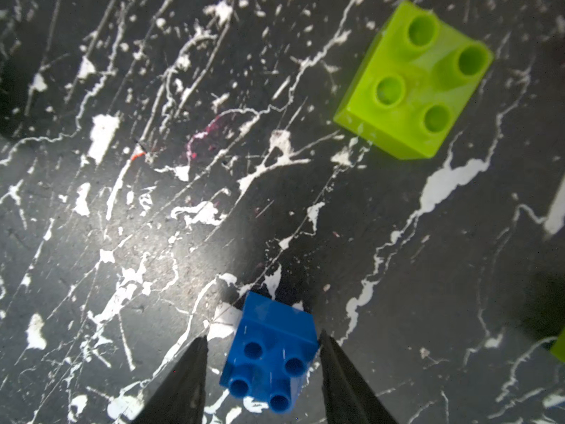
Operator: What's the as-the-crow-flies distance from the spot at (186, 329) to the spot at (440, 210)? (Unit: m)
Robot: My estimate is 0.121 m.
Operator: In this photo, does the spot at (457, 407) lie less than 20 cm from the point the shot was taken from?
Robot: yes
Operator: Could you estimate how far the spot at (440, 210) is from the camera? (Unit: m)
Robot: Maybe 0.102 m.
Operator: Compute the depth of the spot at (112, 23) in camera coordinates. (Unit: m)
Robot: 0.086 m, roughly.
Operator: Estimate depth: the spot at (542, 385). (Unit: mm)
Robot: Its depth is about 117 mm.
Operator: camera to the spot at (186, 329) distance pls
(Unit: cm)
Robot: The depth is 10.8 cm.
